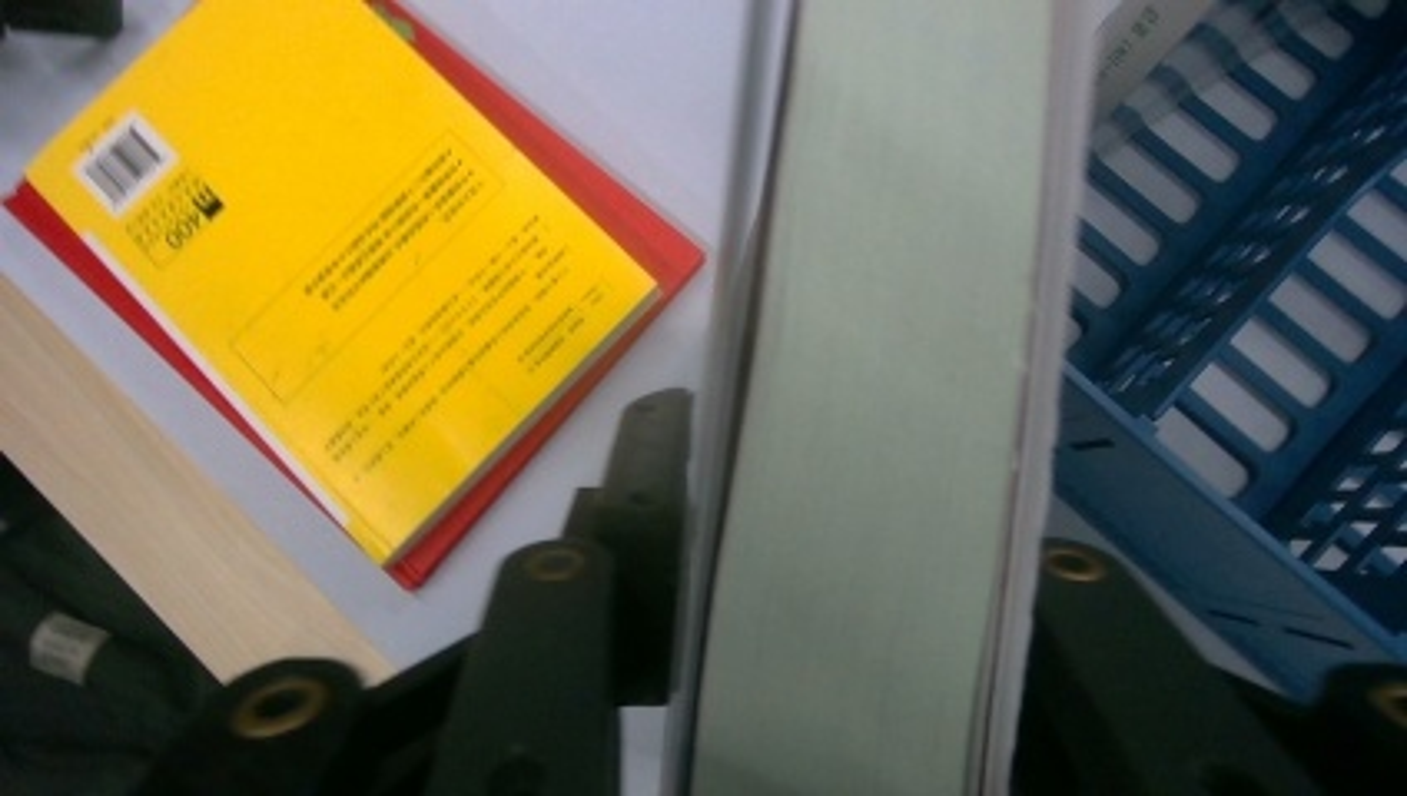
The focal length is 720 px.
**With the camera at the origin and axes x right, y down, z forward, what are the coordinates of the barcode in cm?**
(-22.9, -9.4, 28.3)

**What are the coordinates, in cm, of the book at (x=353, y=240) in a camera-centered frame with axes x right, y down, z forward?**
(-13.2, -6.1, 27.4)

